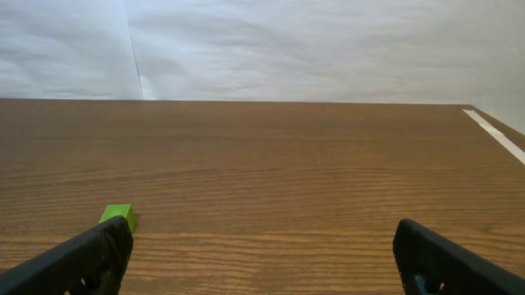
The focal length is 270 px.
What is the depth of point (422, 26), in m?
0.571
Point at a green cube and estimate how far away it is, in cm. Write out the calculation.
Location: (116, 208)
Opposite edges: (105, 210), (136, 219)
Size in pixels = sqrt((136 - 105)**2 + (219 - 210)**2) = 32 px
True size ~ 3.5 cm
Distance from the camera = focal length * true size / size in pixels = 270 * 3.5 / 32 = 29.5 cm
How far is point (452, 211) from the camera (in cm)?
35.6
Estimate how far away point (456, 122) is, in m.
0.586
